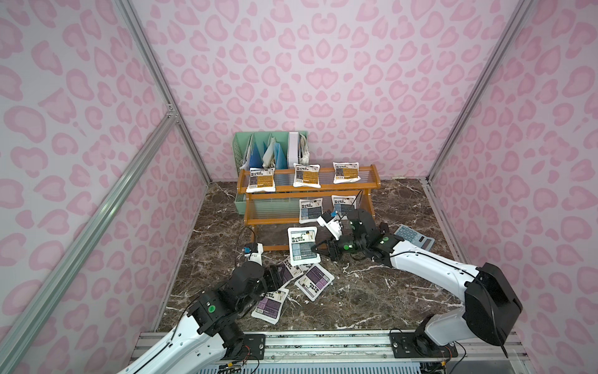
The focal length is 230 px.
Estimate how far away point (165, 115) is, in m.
0.919
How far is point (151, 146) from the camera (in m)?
0.798
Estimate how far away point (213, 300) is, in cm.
52.9
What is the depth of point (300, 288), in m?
0.875
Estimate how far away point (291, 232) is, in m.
0.779
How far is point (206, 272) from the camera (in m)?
0.919
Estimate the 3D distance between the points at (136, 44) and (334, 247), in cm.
91.0
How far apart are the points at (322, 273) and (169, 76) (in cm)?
93.9
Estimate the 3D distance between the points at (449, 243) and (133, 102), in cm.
131.3
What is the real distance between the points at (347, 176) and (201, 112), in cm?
67.7
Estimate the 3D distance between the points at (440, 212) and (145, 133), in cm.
128.9
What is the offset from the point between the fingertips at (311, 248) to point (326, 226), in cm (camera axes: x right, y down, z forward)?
4.5, -8.0, -5.1
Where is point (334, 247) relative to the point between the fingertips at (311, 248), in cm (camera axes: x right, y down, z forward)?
6.6, -2.0, -8.1
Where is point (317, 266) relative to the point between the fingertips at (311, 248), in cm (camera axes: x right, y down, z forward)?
2.6, 10.3, 15.1
